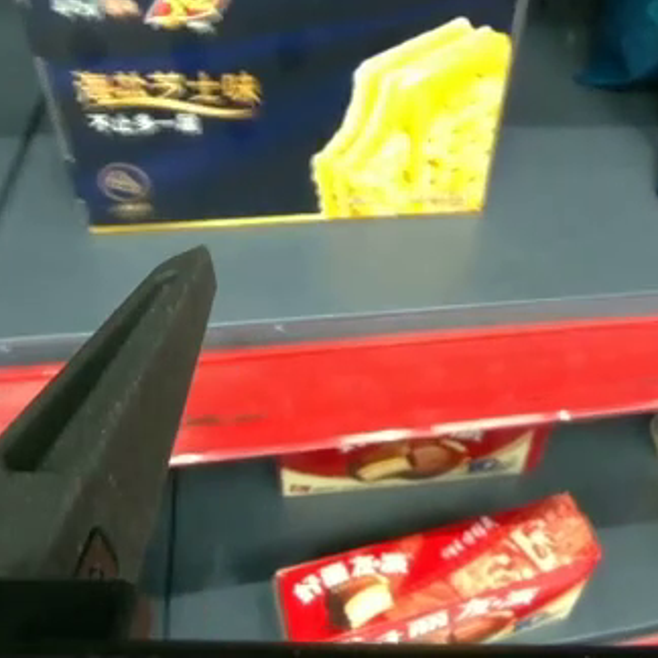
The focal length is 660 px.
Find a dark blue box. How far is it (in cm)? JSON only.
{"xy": [269, 92], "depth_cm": 24.1}
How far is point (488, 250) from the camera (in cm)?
28.0
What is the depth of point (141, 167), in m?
0.249
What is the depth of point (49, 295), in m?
0.237
